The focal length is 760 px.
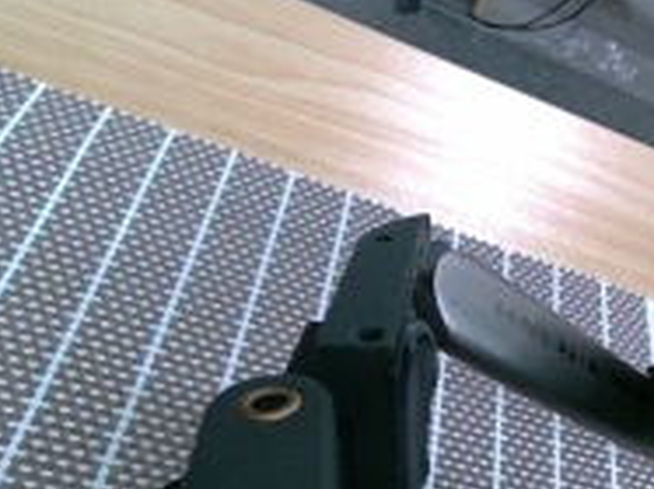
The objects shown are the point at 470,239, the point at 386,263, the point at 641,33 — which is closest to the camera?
the point at 386,263

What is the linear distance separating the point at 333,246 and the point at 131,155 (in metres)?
0.04

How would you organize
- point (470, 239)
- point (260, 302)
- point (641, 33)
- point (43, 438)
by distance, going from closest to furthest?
point (43, 438) < point (260, 302) < point (470, 239) < point (641, 33)

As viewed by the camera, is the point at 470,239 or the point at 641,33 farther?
the point at 641,33

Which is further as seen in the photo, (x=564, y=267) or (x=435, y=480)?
(x=564, y=267)

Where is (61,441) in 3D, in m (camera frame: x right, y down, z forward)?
(-0.038, 0.029, 0.123)

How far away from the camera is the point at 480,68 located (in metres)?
1.36

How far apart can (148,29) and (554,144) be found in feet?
0.35

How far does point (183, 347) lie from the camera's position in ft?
0.45

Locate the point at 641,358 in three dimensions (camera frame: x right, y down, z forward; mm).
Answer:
(72, 26, 163)

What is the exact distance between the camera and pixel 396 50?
0.21 metres

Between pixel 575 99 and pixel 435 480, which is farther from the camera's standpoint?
pixel 575 99

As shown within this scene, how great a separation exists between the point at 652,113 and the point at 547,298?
1.44 meters

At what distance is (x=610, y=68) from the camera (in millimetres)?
1504

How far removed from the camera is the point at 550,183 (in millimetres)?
192

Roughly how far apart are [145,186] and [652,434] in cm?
10.4

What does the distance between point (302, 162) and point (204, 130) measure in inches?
0.83

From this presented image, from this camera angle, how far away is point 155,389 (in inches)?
5.16

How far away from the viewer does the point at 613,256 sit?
0.597 feet

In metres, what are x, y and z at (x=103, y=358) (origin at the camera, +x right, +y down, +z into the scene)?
(-0.035, 0.018, 0.132)

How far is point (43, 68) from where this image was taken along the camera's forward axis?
16.7 centimetres

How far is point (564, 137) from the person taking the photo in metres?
0.21

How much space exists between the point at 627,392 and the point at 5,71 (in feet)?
0.43
